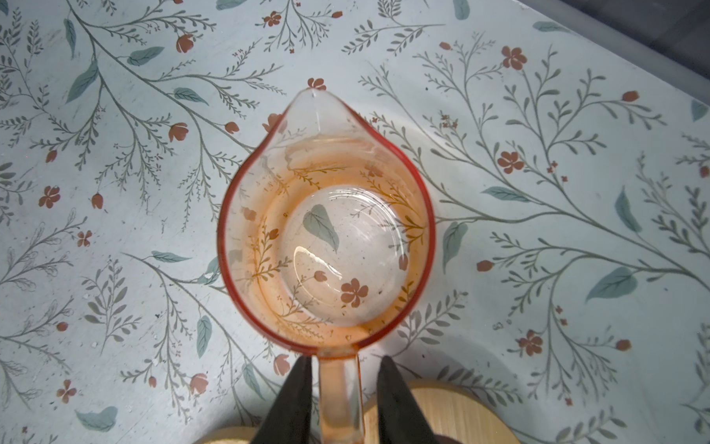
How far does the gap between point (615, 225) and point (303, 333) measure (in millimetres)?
206

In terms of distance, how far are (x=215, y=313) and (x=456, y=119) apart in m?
0.20

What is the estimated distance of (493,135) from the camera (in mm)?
185

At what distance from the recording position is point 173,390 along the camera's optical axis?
161 millimetres

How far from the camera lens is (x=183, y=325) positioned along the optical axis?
0.17m

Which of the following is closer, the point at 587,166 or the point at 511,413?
the point at 511,413

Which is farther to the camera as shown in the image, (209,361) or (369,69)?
(369,69)

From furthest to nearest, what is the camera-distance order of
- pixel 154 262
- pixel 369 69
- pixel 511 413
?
1. pixel 369 69
2. pixel 154 262
3. pixel 511 413

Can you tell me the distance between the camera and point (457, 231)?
0.571 feet

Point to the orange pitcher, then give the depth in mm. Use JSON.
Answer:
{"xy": [329, 234], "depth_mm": 176}

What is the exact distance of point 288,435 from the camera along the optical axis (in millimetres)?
60

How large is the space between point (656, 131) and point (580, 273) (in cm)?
10.6

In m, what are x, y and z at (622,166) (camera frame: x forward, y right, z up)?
(0.178, 0.174, 0.034)

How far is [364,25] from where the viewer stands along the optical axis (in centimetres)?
20.6

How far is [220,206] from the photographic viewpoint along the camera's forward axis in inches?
7.19

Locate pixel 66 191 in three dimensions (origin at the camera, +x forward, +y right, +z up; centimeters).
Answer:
(18.9, -21.7, 2.1)

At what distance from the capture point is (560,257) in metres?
0.17

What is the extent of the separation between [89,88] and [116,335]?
18.6cm
